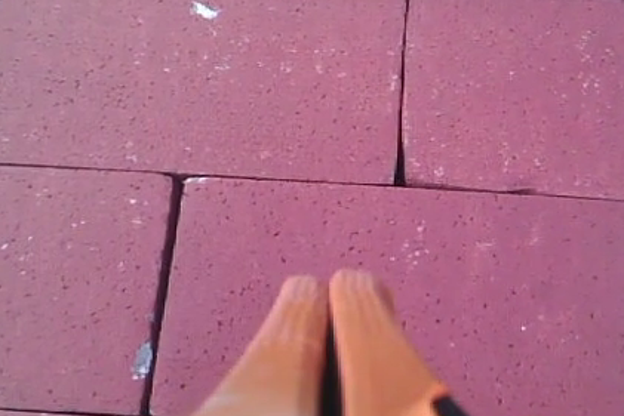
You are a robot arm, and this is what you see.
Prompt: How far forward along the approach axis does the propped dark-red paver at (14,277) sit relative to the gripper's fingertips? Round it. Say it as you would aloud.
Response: twenty-two centimetres

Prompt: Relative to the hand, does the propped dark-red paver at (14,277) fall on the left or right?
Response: left

